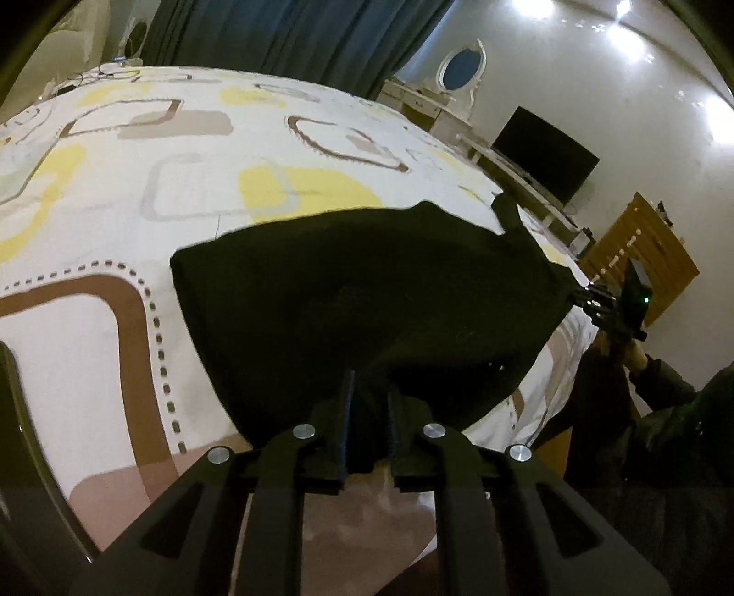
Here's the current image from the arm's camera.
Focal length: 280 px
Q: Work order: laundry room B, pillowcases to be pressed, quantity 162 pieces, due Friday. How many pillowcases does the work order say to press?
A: 162 pieces
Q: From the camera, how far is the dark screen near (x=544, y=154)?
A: About 160.0 cm.
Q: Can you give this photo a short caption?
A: Black garment spread out in a bedroom
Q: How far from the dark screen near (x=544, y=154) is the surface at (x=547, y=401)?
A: About 213.3 cm.
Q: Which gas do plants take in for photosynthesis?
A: Carbon dioxide
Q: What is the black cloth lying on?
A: It is lying on a bed with a patterned, light-coloured cover.
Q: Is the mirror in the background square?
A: No, the mirror is oval.
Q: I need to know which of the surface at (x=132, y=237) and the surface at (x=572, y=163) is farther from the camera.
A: The surface at (x=572, y=163).
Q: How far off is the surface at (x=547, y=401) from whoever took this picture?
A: About 28.8 cm.
